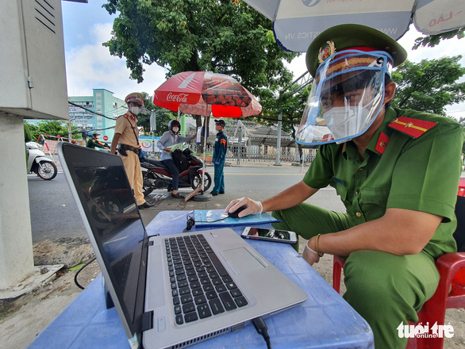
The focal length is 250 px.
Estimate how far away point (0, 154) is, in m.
0.99
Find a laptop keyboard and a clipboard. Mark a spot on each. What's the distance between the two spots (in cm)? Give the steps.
Laptop keyboard: at (199, 280), depth ≈ 57.9 cm
Clipboard: at (228, 220), depth ≈ 88.7 cm
Offset across the image ≈ 10.0 cm
Depth offset = 88.7 - 57.9 = 30.8 cm
Straight-line distance = √(offset across the image² + depth offset²) = √(10.0² + 30.8²) = 32.4 cm
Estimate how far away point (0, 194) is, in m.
0.99
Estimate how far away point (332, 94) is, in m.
0.84
